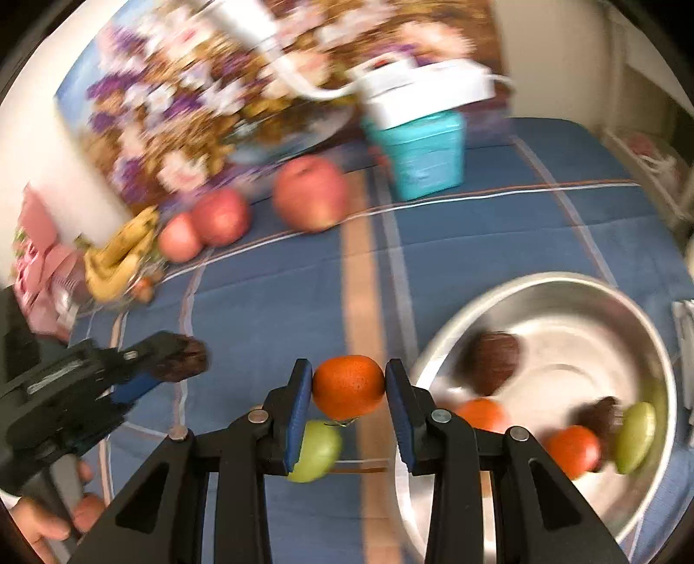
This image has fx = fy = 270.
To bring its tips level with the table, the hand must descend 6.2 centimeters.
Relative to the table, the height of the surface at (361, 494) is 0.0 centimeters.
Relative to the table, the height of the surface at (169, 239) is 4.2 centimeters.
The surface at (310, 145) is 4.0 centimeters above the table.
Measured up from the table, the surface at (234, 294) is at 0.0 centimeters.
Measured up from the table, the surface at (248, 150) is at 6.5 centimeters.
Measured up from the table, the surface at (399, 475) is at 3.0 centimeters.
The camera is 18.8 centimeters above the table.
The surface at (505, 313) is 1.6 centimeters above the table.
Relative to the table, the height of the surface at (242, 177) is 3.4 centimeters.
